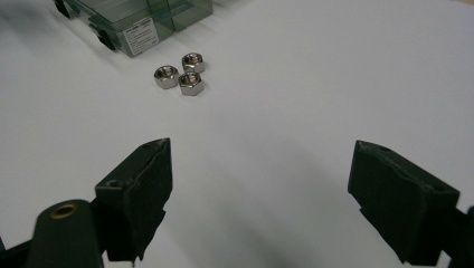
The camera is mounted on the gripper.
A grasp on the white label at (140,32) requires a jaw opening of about 3.4 cm.
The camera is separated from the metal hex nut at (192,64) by 25.6 cm.
